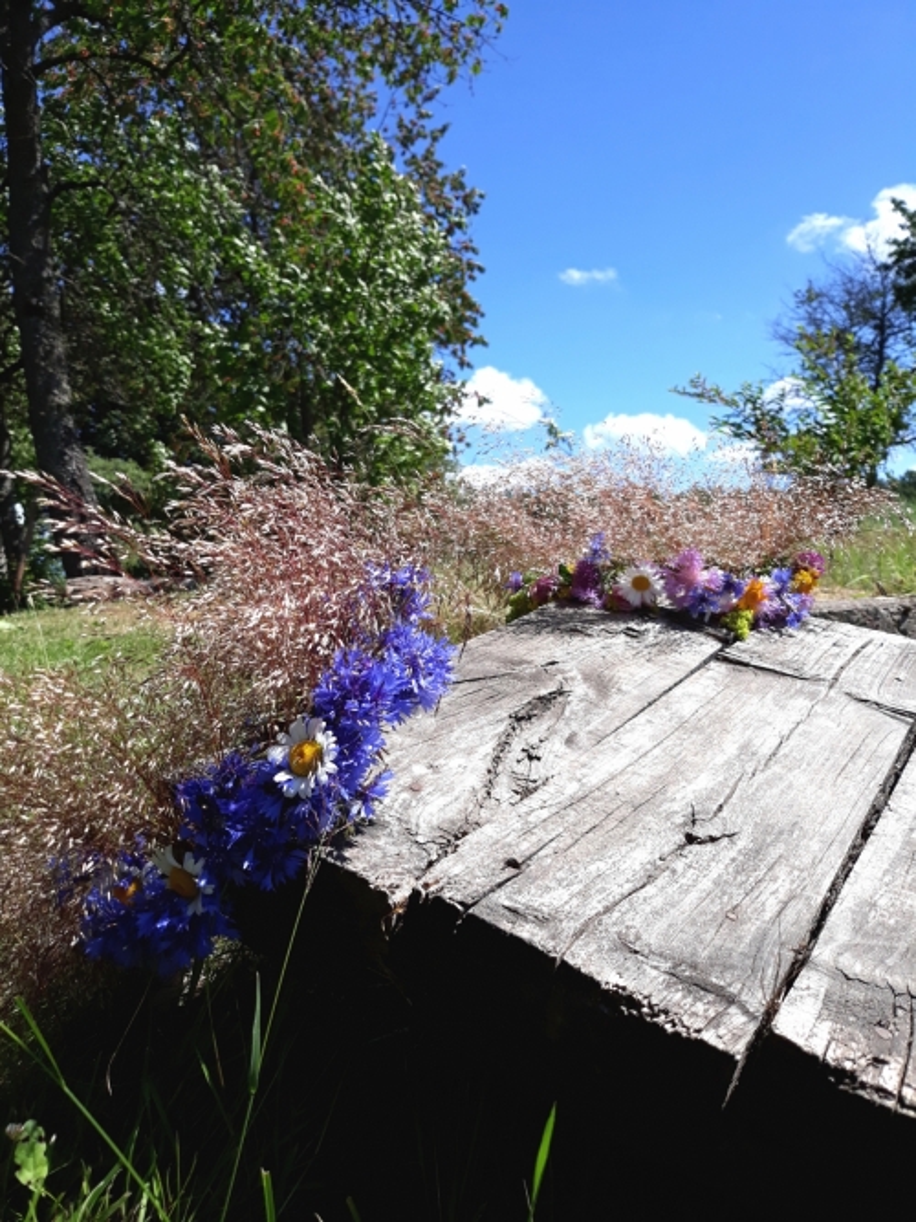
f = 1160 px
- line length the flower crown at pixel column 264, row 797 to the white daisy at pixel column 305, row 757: 1 inch.
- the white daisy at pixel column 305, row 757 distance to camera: 20 inches.
